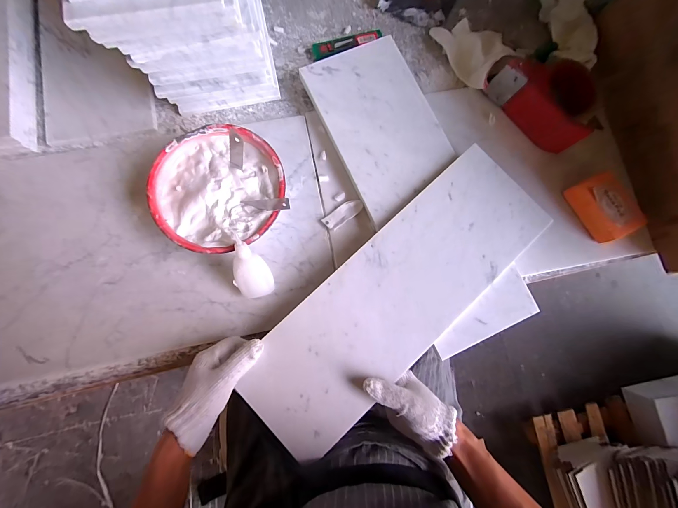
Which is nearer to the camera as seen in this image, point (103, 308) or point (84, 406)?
point (103, 308)

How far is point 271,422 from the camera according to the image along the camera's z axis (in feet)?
1.13

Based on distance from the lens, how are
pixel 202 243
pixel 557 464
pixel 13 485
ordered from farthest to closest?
pixel 13 485 → pixel 557 464 → pixel 202 243

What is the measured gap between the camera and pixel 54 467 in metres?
1.10

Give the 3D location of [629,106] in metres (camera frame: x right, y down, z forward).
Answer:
(0.434, -0.221, 0.428)

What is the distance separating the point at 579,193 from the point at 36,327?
2.544 feet

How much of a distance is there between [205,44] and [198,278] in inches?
11.48

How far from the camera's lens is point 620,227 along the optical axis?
1.317 ft

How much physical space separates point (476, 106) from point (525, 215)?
19.3 centimetres

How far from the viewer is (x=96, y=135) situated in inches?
16.61

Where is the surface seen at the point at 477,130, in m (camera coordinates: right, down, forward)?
(0.218, -0.194, 0.451)

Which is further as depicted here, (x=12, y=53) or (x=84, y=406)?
(x=84, y=406)

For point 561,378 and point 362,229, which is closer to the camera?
point 362,229

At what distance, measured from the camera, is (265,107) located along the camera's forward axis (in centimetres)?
44.8

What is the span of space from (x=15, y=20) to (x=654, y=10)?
90.2 cm

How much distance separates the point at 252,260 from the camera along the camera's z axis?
354 mm

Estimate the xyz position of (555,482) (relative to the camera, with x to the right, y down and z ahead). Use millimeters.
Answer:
(706, 747, 934)

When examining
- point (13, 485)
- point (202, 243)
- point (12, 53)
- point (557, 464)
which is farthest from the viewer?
point (13, 485)

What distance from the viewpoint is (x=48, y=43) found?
0.44 meters

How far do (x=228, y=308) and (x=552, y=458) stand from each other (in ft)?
3.92

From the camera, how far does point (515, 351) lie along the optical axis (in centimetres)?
113.5

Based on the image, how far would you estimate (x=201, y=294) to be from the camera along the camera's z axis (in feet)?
1.30

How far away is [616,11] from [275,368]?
0.70 meters
